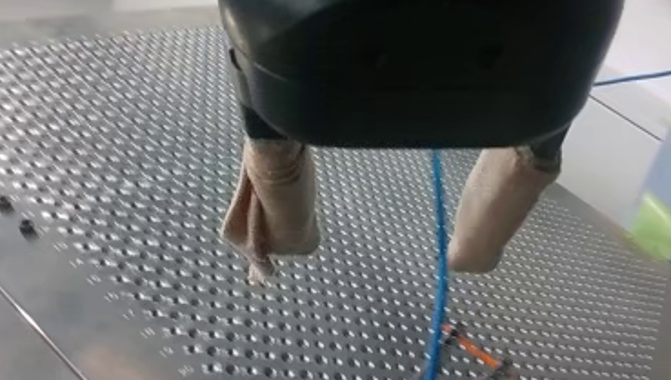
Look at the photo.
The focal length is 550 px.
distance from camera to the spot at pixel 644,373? About 0.574 m
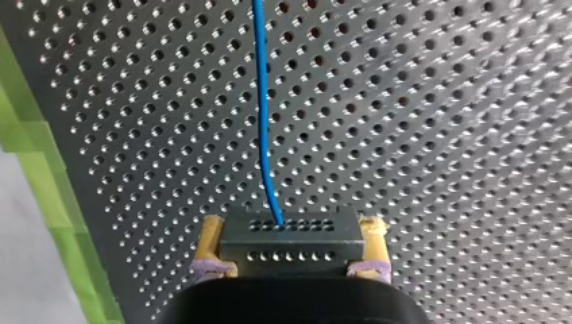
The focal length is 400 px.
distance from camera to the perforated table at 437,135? About 0.326 m
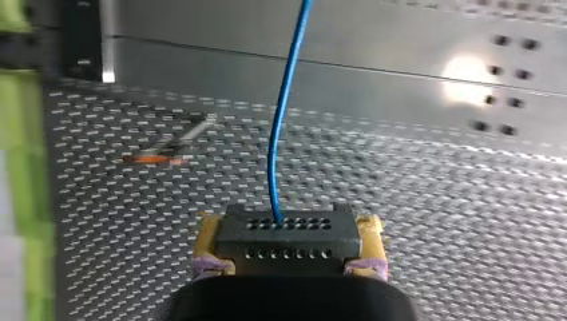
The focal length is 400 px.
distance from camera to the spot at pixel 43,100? About 0.464 m
